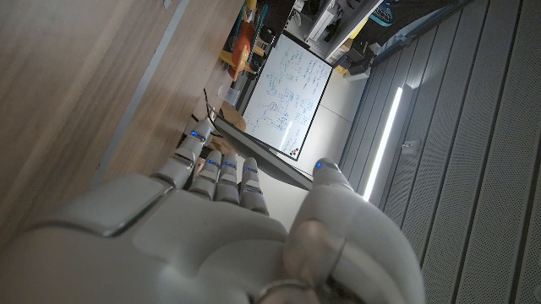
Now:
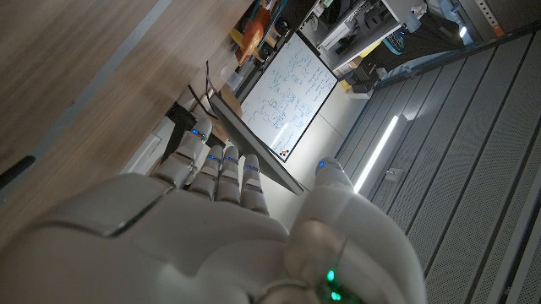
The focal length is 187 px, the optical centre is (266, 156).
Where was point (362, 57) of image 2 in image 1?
[352, 39]
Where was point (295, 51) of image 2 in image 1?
[284, 50]
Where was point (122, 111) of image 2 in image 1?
[140, 157]
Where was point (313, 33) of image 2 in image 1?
[298, 28]
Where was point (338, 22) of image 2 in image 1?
[321, 11]
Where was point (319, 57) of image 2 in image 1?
[309, 49]
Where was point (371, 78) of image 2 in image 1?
[366, 56]
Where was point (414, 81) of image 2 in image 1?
[411, 47]
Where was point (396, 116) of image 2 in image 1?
[400, 88]
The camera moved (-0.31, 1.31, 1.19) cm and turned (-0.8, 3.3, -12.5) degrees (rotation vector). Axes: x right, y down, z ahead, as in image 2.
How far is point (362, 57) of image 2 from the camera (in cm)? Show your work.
In image 1: (352, 39)
Lens distortion: small, but non-square pixels can throw off triangulation
Depth by eye ≈ 198.5 cm
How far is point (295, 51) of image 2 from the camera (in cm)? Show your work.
In image 1: (284, 50)
Lens distortion: small, but non-square pixels can throw off triangulation
Depth by eye ≈ 204.6 cm
